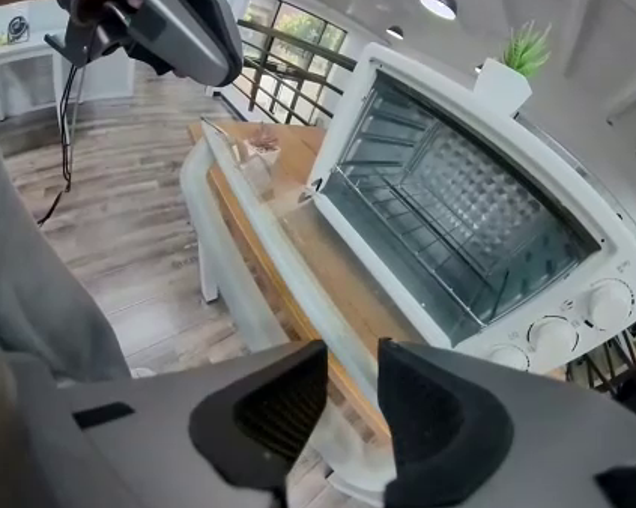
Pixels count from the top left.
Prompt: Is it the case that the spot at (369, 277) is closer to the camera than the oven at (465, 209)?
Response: yes

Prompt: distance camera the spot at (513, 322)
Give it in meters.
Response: about 0.187 m

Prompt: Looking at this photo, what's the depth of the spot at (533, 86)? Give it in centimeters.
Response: about 257.9 cm

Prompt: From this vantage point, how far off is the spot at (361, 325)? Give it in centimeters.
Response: about 28.2 cm

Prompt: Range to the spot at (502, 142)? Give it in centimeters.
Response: about 14.9 cm

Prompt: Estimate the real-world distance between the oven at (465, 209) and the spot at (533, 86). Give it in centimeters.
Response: about 549.5 cm

